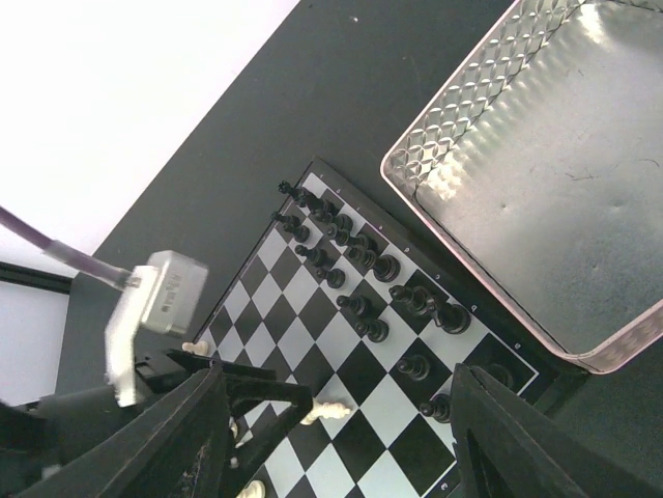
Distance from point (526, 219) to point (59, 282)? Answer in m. ~0.988 meters
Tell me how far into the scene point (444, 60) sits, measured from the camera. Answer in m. ~0.330 meters
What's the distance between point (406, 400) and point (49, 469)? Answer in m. ~0.183 meters
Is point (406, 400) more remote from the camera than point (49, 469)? yes
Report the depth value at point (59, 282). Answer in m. ~0.906 meters
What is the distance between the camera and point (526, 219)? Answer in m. ~0.240 meters
